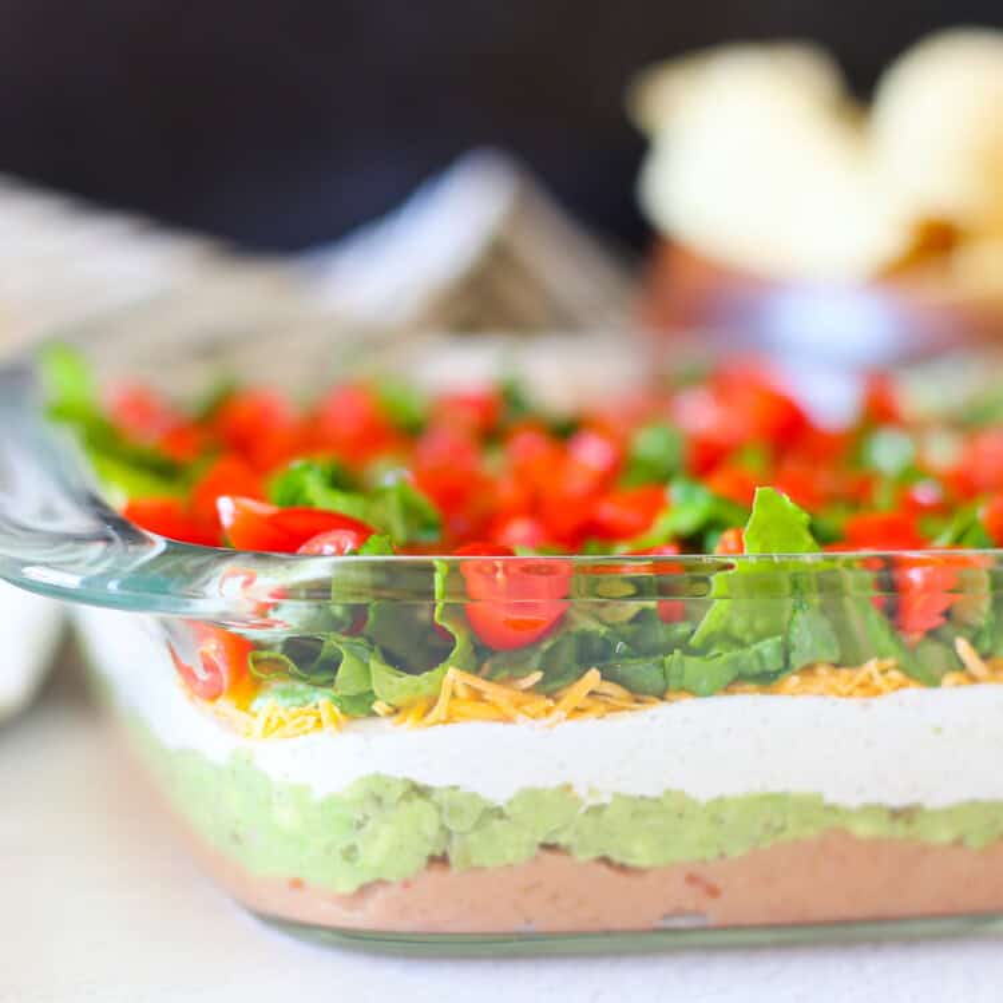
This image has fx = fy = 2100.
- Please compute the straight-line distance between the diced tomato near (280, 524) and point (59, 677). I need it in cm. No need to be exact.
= 11
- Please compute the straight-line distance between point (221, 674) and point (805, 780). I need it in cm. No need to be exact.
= 8
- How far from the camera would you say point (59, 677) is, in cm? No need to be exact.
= 39
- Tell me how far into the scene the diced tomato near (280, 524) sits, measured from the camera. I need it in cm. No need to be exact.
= 30
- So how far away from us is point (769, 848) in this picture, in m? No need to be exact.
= 0.29
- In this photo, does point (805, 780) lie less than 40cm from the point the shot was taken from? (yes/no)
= yes
